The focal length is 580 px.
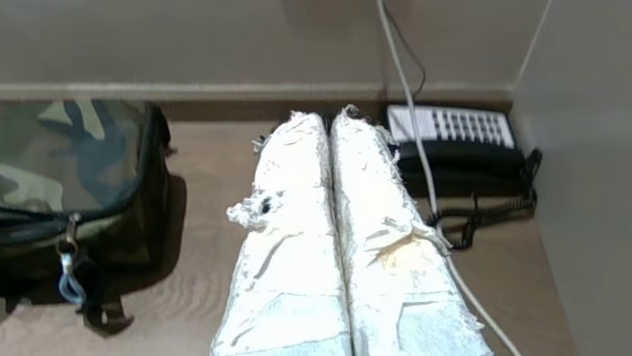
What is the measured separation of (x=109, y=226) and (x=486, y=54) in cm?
62.2

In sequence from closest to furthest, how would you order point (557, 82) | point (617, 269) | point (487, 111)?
point (617, 269) < point (557, 82) < point (487, 111)

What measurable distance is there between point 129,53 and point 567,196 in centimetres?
67.6

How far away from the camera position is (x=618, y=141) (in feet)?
2.24

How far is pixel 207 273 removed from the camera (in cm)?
82.8

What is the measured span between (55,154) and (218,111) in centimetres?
32.2

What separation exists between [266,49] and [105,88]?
11.13 inches

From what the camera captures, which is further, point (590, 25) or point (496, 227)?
point (496, 227)

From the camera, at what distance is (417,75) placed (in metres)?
0.96

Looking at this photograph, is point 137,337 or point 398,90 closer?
point 137,337

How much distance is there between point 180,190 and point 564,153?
56.6 centimetres

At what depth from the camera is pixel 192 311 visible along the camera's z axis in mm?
791

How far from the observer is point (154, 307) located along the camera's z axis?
0.79 meters

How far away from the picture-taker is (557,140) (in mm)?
835

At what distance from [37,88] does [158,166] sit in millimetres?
322

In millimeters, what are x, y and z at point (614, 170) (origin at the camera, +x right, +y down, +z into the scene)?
(343, -9, 691)

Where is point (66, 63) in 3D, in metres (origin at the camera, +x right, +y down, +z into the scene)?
(-0.402, -0.184, 0.904)

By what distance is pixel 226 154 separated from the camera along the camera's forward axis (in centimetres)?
96.2

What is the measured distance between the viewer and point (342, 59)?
0.92m

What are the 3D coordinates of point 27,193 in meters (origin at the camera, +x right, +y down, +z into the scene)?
(-0.356, 0.020, 0.691)

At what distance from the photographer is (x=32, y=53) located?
884 millimetres

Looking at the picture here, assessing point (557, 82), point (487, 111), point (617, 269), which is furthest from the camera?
point (487, 111)

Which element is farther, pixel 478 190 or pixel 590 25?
pixel 478 190
